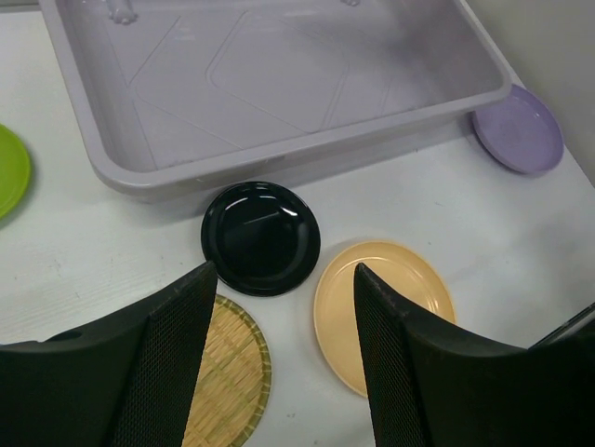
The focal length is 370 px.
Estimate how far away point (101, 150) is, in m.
0.336
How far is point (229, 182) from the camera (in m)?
0.469
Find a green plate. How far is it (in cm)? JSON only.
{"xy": [15, 163], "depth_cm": 40.7}
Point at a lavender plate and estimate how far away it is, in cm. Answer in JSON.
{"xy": [517, 129], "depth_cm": 68.7}
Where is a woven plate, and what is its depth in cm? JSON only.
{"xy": [232, 391], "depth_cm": 38.7}
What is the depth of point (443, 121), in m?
0.609
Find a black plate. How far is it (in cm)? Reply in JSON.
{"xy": [261, 233], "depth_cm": 46.2}
